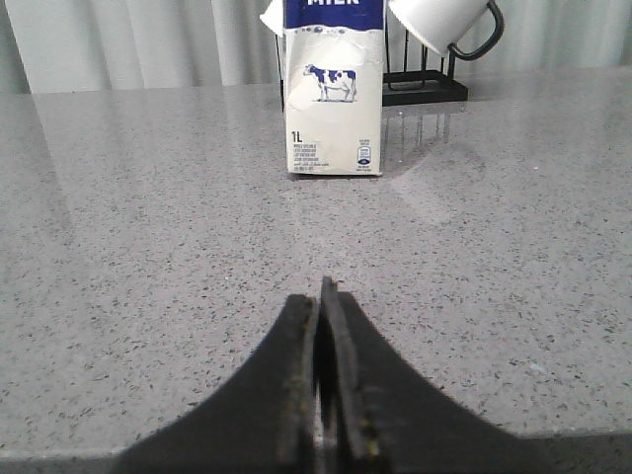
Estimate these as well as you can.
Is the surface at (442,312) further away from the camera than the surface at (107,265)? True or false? false
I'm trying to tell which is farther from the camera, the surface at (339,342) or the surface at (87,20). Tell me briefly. the surface at (87,20)
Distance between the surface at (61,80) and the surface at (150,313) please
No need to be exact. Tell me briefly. Roughly 0.64 metres in a straight line.
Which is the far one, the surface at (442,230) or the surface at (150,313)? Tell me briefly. I think the surface at (442,230).
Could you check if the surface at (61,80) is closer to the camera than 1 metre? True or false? true
